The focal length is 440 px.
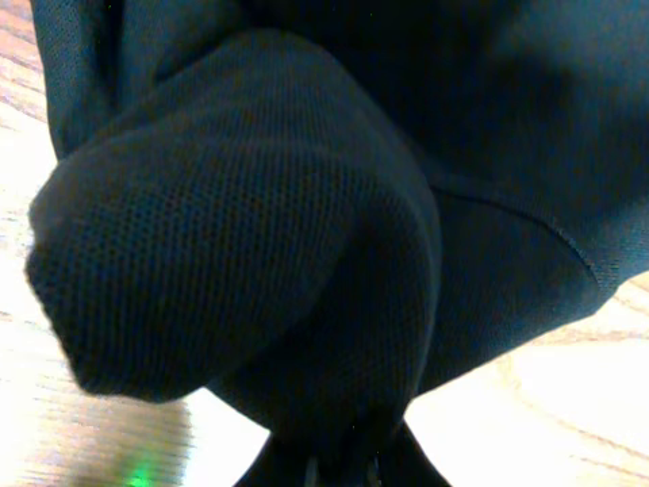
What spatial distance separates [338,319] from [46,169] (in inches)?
5.16

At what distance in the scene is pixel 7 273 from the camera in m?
0.17

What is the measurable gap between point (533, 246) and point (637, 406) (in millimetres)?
145

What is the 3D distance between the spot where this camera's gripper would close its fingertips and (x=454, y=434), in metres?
0.16

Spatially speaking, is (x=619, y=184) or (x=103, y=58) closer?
(x=103, y=58)

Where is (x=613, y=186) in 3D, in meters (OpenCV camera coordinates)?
(0.111, -0.022, 0.164)

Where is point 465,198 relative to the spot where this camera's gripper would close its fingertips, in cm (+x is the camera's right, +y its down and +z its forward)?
(5.0, -5.1, 6.8)

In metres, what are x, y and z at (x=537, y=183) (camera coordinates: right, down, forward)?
(0.081, -0.023, 0.164)

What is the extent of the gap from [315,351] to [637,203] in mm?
150

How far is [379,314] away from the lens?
8.6cm

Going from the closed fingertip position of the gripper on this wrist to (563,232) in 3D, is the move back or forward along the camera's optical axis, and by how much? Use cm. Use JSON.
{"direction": "forward", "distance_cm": 6.7}

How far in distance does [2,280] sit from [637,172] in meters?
0.25

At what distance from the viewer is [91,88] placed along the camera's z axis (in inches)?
5.47

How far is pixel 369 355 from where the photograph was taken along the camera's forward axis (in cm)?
8.6

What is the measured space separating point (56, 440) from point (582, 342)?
252 mm

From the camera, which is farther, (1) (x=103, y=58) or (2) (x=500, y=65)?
(2) (x=500, y=65)

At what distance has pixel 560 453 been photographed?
0.24 metres

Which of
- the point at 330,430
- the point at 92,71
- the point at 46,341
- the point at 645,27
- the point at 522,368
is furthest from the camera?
the point at 522,368

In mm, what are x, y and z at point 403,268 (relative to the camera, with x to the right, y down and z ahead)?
(16, 5, 87)

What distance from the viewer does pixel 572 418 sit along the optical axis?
22.9cm

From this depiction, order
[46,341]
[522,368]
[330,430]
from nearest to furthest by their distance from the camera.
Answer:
1. [330,430]
2. [46,341]
3. [522,368]

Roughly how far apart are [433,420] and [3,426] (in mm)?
198

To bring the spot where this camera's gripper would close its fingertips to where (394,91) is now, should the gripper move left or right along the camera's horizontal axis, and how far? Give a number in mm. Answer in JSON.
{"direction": "right", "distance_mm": 23}

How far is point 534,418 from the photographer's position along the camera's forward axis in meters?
0.23

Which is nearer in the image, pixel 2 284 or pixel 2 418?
pixel 2 284

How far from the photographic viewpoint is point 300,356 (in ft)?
0.29

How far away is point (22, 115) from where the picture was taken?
0.15 meters
